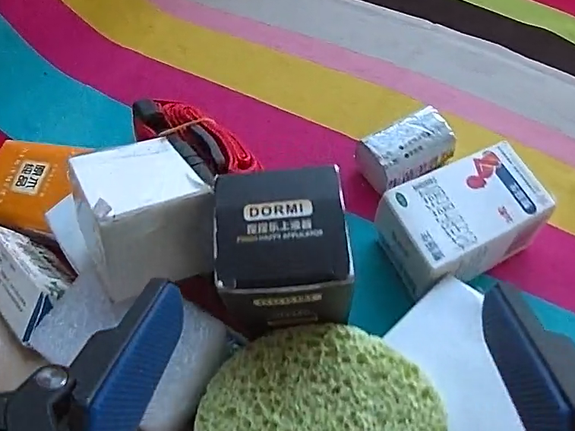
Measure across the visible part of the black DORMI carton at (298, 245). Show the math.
Real size: about 3.8 cm
Edge pixels: (212, 256), (349, 240)
Size in the image = sqrt((349 - 212)^2 + (256 - 240)^2) = 138 px
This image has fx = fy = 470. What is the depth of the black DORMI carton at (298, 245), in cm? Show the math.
Distance from the camera = focal length * real size / size in the image = 470 * 3.8 / 138 = 12.9 cm
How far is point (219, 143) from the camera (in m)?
0.18
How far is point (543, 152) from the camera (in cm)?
24.4
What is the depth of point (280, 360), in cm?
13.6
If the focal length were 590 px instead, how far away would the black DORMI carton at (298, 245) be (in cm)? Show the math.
Distance from the camera = focal length * real size / size in the image = 590 * 3.8 / 138 = 16.2 cm
